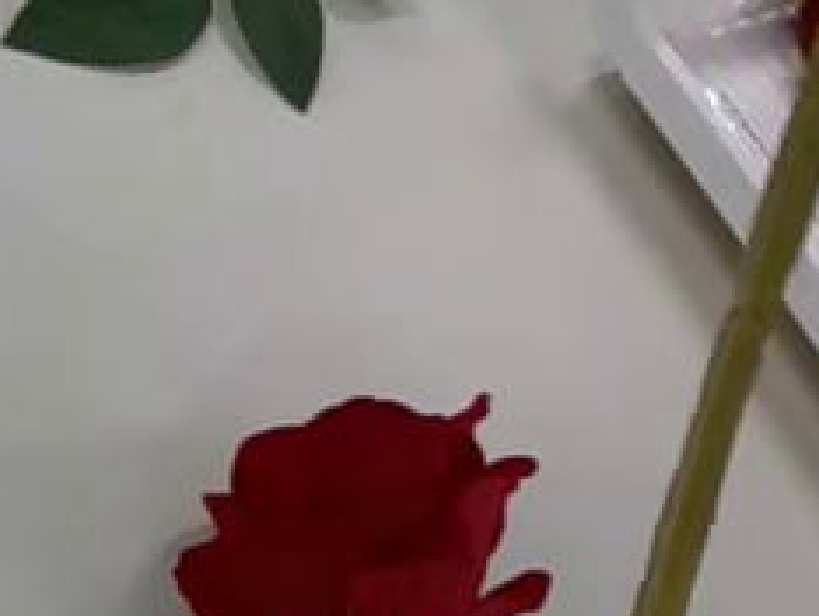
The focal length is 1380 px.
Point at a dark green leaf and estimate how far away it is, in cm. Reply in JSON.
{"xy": [281, 22], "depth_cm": 47.0}
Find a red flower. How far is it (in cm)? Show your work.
Pixel: (404, 526)
Opposite edges: (188, 601), (512, 488)
Size in the image = √((512 - 188)² + (601 - 488)²) = 343 px
True size ≈ 8.0 cm
Depth = focal length · true size / size in the image = 1380 · 8.0 / 343 = 32.2 cm
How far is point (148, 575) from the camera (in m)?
0.335
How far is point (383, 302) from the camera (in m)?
0.432
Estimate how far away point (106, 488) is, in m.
0.342
